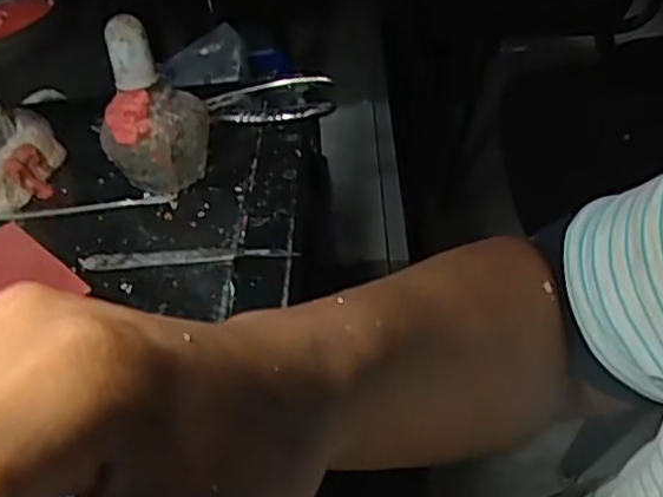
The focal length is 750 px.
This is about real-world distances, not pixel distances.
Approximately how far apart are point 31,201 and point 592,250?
38.5 cm

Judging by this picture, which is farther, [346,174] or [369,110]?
[369,110]

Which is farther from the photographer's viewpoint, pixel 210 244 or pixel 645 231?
pixel 210 244

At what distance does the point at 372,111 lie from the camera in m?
0.866

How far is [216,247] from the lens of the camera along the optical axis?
47.1 centimetres

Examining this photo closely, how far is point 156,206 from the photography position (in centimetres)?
51.1

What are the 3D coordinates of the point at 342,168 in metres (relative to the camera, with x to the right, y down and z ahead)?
(0.011, -0.084, 0.781)

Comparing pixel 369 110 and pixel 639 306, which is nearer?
pixel 639 306

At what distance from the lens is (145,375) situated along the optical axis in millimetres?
143

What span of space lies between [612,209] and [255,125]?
0.291 m

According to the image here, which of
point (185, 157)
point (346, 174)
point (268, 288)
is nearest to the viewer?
point (268, 288)

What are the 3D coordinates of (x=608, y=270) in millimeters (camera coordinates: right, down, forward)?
(124, 10, 344)

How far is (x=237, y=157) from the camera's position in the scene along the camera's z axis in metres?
0.544

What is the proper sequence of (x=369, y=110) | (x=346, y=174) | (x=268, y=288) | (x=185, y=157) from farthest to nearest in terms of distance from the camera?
(x=369, y=110), (x=346, y=174), (x=185, y=157), (x=268, y=288)

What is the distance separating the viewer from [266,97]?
1.957 feet

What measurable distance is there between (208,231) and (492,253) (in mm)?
194

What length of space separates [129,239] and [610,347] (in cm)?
30.1

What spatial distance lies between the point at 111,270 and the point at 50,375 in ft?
1.128

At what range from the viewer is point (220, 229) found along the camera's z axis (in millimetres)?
484

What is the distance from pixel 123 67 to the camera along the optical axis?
0.467 metres

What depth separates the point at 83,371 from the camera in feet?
0.444

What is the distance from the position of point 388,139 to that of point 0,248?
493 mm

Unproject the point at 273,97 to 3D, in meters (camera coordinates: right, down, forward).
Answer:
(-0.047, -0.121, 0.595)
